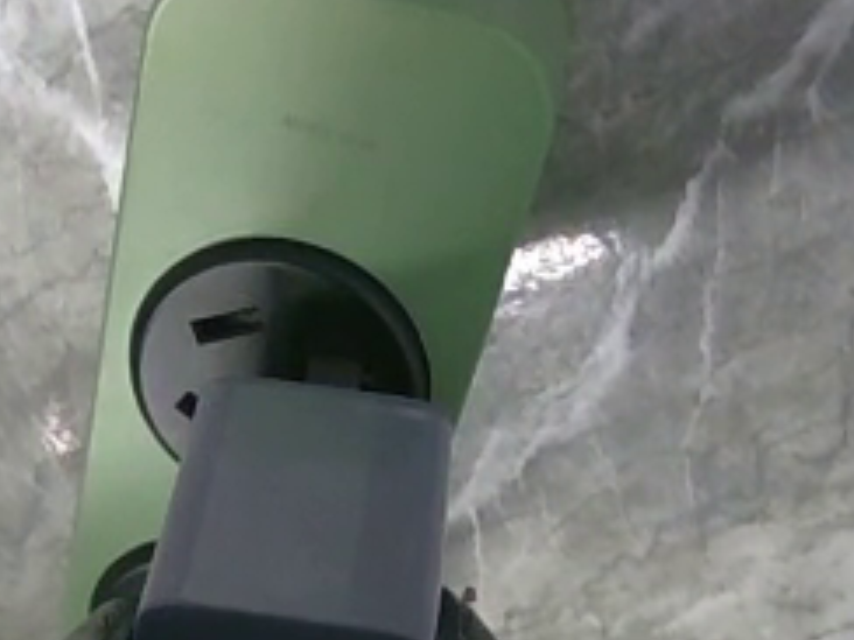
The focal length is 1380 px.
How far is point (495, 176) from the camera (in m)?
0.148
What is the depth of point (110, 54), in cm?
17.9
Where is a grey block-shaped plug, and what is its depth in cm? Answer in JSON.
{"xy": [288, 613], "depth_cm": 12.7}
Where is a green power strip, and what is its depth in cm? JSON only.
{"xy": [351, 85], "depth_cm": 14.4}
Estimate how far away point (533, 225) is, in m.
0.182
